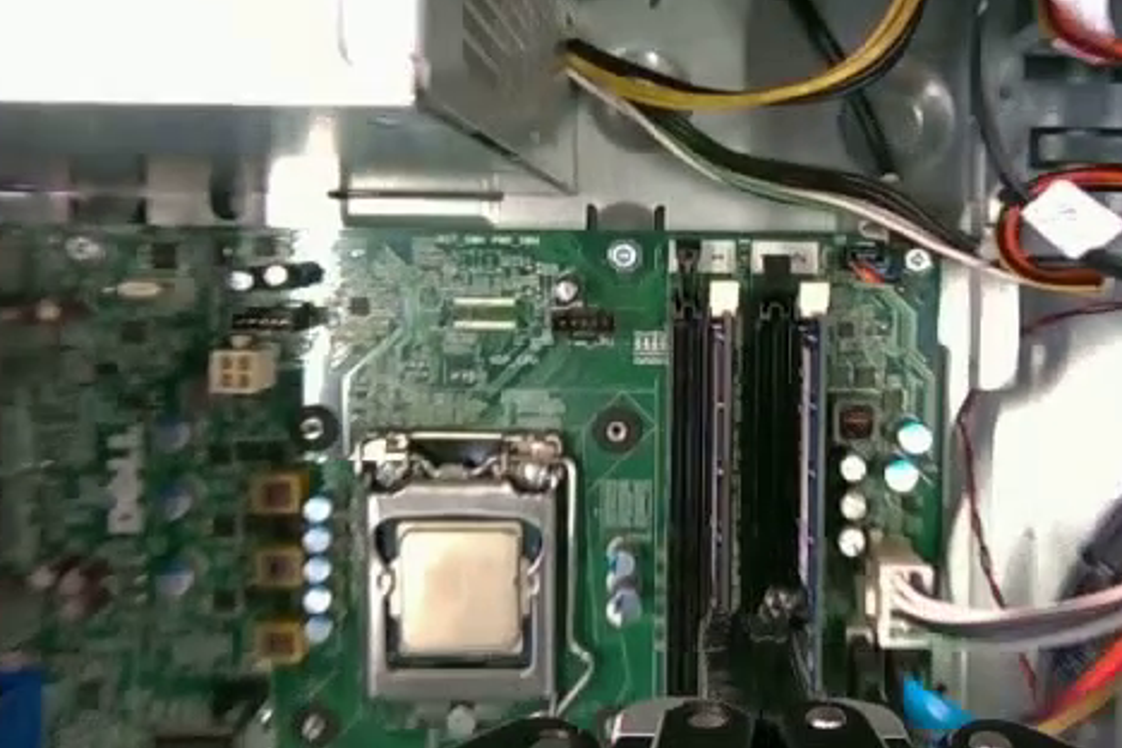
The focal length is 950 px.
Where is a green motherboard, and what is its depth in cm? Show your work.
Pixel: (274, 437)
Edge pixels: (18, 537), (939, 530)
Apparent span = √((939 - 18)² + (537 - 530)²) = 921 px
True span ≈ 23.0 cm
Depth = focal length × true span / apparent span = 950 × 23.0 / 921 = 23.7 cm
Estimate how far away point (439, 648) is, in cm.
23.2
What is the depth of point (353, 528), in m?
0.233
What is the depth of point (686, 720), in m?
0.106
